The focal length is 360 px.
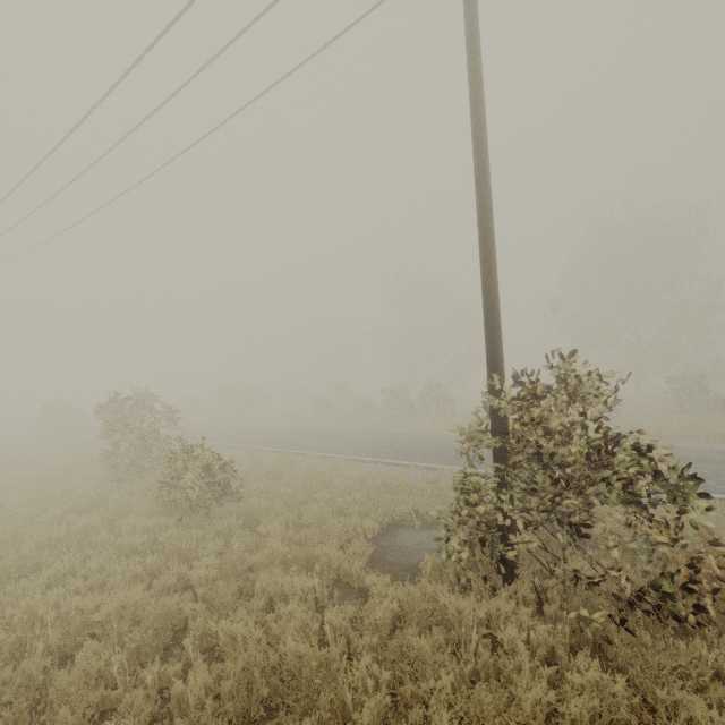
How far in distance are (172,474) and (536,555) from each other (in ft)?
27.8

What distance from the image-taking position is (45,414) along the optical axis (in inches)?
1008

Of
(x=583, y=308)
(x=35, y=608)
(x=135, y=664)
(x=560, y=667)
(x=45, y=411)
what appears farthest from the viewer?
(x=583, y=308)

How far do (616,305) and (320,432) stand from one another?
30.7 metres

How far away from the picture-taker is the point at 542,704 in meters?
3.52

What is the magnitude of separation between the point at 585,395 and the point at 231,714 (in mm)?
5632

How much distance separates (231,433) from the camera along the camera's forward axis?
2286cm

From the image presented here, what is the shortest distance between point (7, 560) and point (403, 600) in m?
6.88

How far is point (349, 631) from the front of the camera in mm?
5047

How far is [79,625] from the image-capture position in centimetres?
493

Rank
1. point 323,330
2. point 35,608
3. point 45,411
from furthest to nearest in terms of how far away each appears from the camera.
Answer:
point 323,330
point 45,411
point 35,608

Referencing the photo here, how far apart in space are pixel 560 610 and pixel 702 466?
372 inches

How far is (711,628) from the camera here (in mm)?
4703

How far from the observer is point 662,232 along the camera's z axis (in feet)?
108

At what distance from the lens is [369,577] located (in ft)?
18.6

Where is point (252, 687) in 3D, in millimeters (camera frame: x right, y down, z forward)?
(-1233, 3623, 4047)

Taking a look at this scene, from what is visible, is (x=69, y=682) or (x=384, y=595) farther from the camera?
(x=384, y=595)

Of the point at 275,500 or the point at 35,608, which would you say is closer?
the point at 35,608

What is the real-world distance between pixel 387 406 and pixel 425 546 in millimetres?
21024

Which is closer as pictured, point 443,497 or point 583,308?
point 443,497
